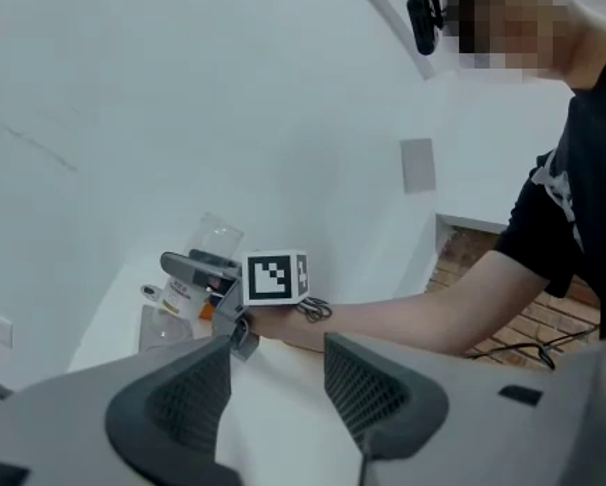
The nearer to the camera, of the point at (273, 252) and the point at (303, 224), is the point at (273, 252).
The nearer to the camera, of the point at (357, 199) and the cup @ (210, 243), is the cup @ (210, 243).
The nearer to the camera, of the point at (272, 265) and the point at (275, 227), is the point at (272, 265).
The nearer to the camera, of the point at (315, 335) and the point at (259, 130), is the point at (315, 335).
The segment joining the cup @ (210, 243) and the point at (259, 130) has a length of 14.9 inches.
